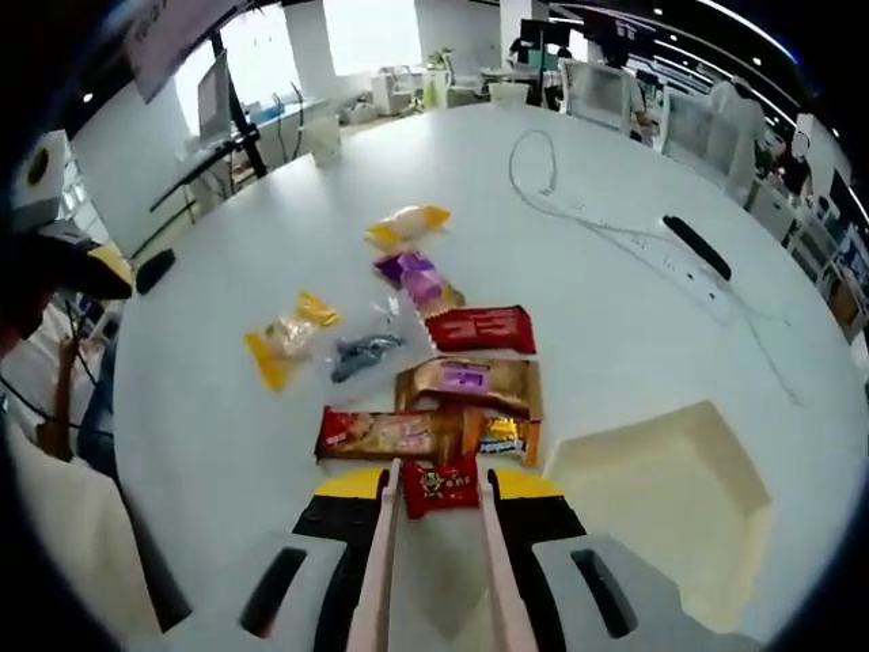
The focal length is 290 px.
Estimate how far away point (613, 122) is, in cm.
112.0
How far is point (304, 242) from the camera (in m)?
0.276
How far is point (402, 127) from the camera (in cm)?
52.0
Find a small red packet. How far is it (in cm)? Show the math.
Pixel: (463, 329)
Opposite edges: (429, 330), (531, 330)
Size in the image = 531 - 429 = 102 px
True size ≈ 6.8 cm
Distance = focal length * true size / size in the image = 290 * 6.8 / 102 = 19.3 cm
